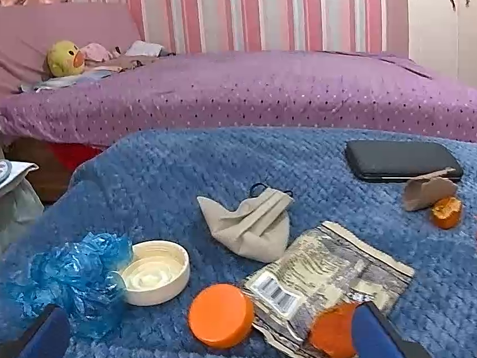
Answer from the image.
<question>If this photo were rotated 180 degrees, which would then sit nearer the top edge, the tangerine near 329,330 or the white lid near 154,271? Return JSON.</question>
<answer>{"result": "the tangerine"}</answer>
<question>Taking x as the pixel column, increasing rightward, which object would argmax over x return: the printed wrapper near 327,280 or the white lid near 154,271? Return JSON.</question>
<answer>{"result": "the printed wrapper"}</answer>
<question>With a gradient filter shading the upper part of the frame, which of the tangerine near 329,330 or the white lid near 154,271 receives heavier shading? Return JSON.</question>
<answer>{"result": "the white lid"}</answer>
<question>The tangerine near 329,330 would linger in the frame longest under a pan in which direction, left or right? Return JSON.</question>
<answer>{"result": "right"}</answer>
